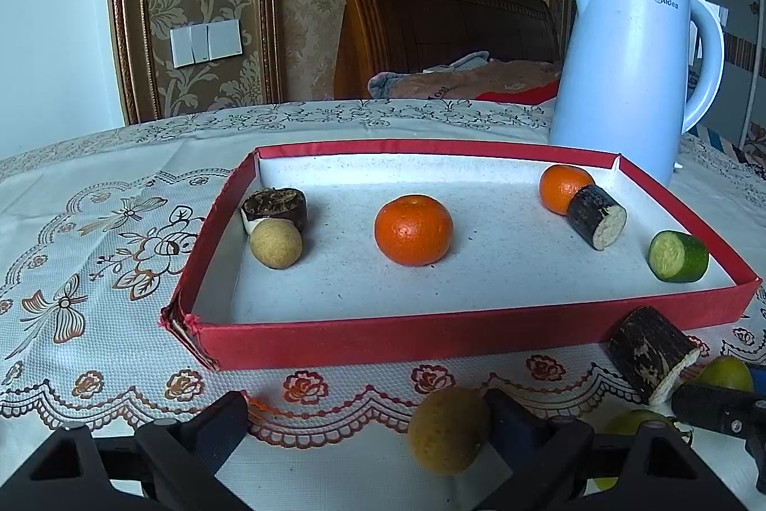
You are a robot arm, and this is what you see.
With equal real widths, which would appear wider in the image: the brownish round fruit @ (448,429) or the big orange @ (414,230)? the brownish round fruit
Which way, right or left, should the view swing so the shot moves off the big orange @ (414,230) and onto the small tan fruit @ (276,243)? left
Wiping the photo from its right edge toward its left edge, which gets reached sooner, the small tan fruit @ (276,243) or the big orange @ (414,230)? the big orange
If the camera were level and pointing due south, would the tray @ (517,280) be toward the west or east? west
